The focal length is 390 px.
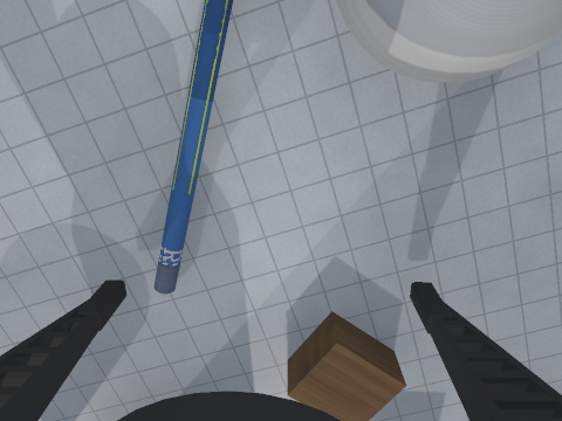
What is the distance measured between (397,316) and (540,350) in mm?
61

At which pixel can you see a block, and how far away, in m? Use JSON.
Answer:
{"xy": [343, 371], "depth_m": 0.140}

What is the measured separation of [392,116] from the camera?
0.413 feet

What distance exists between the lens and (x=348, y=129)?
12.8 cm

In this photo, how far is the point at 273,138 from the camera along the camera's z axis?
12.9cm

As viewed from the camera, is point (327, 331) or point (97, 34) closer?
point (97, 34)

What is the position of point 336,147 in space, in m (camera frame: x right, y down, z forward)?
(0.019, -0.021, 0.130)

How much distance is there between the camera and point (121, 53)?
12.1cm

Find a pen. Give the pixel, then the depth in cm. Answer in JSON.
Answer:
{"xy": [192, 139], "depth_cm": 12.3}

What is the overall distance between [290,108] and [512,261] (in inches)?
3.88

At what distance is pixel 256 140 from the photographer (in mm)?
130

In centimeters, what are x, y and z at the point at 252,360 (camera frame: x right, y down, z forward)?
(-1.2, 6.2, 16.2)

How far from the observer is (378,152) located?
130mm

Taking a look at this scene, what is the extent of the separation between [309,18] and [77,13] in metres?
0.07

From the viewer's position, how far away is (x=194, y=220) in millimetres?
141

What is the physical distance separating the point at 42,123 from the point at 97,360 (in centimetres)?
9.7

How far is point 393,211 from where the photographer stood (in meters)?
0.14
